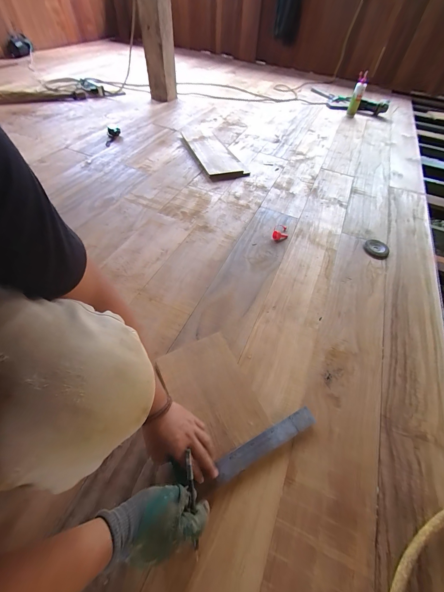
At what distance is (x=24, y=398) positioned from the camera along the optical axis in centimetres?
18.6

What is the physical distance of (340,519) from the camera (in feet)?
1.42

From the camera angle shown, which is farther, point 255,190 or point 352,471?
point 255,190

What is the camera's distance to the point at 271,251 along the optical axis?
865 mm

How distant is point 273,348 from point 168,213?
2.233 ft

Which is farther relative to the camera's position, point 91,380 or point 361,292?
point 361,292

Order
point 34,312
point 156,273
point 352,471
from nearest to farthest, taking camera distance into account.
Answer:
1. point 34,312
2. point 352,471
3. point 156,273

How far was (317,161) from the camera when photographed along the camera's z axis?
4.639ft

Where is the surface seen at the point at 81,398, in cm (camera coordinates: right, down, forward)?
(-11.0, 8.1, 19.0)

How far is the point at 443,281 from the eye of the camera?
0.99 meters

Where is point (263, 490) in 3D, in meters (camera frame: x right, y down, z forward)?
(0.079, 0.373, 0.453)

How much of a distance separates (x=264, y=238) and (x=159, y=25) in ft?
5.38

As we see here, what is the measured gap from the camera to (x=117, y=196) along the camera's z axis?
1028 millimetres

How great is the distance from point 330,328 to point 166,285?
499mm

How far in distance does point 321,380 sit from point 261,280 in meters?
0.34

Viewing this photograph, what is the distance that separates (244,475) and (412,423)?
406 millimetres

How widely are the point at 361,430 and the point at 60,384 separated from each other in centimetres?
59.2

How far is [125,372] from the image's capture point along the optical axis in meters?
0.22

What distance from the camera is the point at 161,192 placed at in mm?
1056

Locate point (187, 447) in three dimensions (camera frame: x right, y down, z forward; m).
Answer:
(-0.061, 0.267, 0.420)

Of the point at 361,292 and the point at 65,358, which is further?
the point at 361,292

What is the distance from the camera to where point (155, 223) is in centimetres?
93.5

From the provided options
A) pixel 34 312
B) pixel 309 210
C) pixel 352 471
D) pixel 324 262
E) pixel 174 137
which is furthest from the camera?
pixel 174 137
